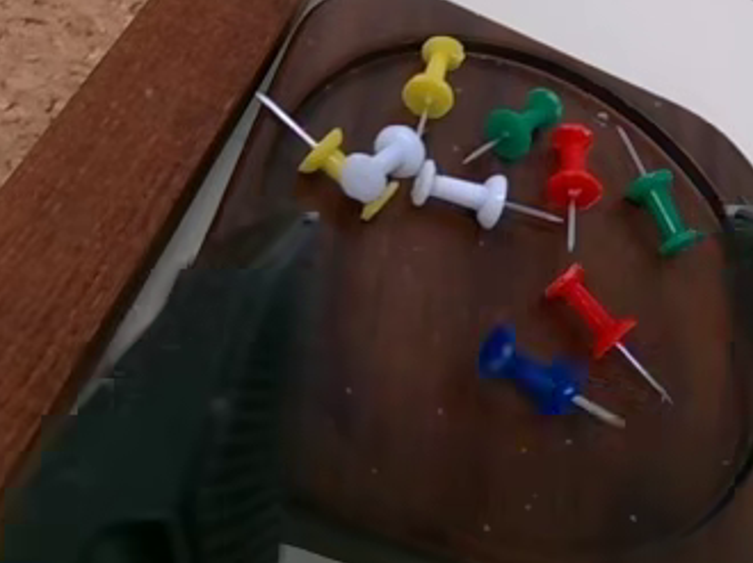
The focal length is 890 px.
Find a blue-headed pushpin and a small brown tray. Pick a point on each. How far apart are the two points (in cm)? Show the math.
Blue-headed pushpin: pixel (551, 386), depth ≈ 12.1 cm
Small brown tray: pixel (649, 534), depth ≈ 11.7 cm
Difference across the image ≈ 2.2 cm
Depth difference = 12.1 − 11.7 = 0.4 cm
Straight-line distance = √(difference across the image² + depth difference²) = √(2.2² + 0.4²) = 2.2 cm
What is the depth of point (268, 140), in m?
0.122
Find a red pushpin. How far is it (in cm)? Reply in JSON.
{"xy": [571, 188], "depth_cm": 14.6}
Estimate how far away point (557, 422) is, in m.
0.121
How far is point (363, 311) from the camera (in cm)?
11.7
